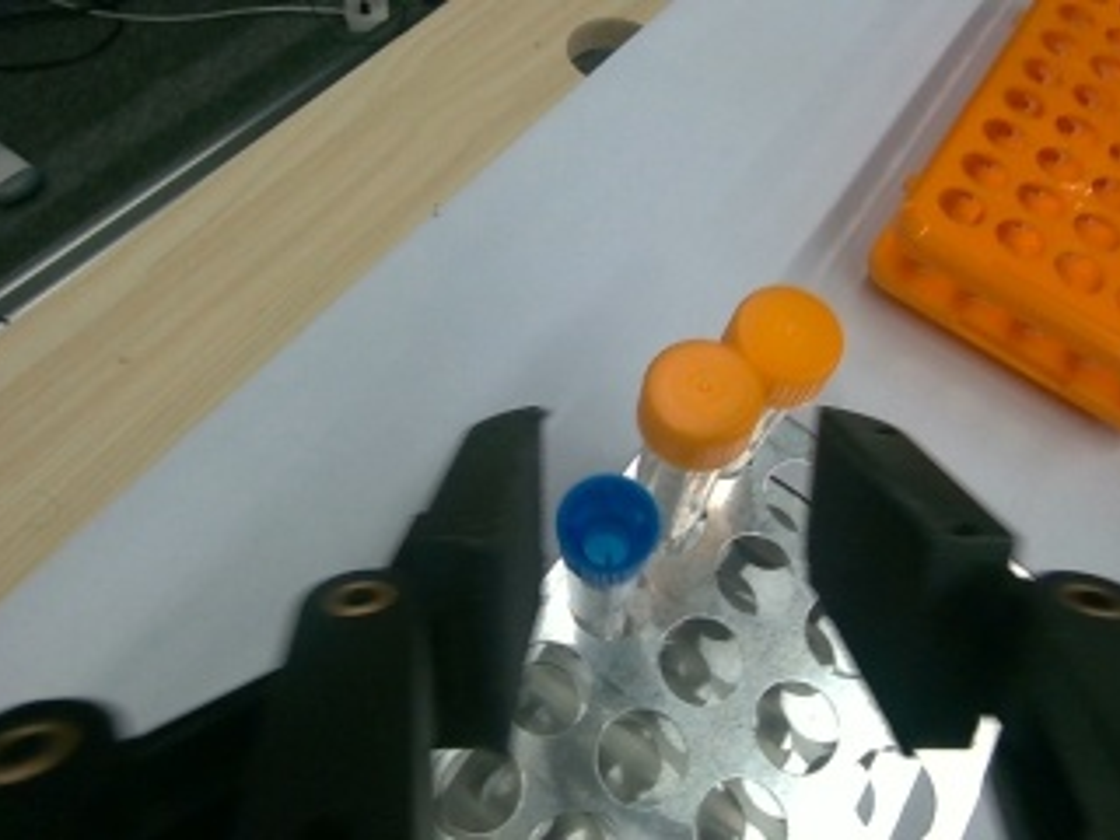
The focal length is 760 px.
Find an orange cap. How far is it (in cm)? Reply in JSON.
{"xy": [705, 390], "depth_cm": 12.8}
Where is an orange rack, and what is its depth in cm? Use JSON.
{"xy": [1086, 239], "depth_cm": 27.0}
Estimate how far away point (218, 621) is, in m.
0.224
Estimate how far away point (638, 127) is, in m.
0.330
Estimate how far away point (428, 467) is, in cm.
25.2
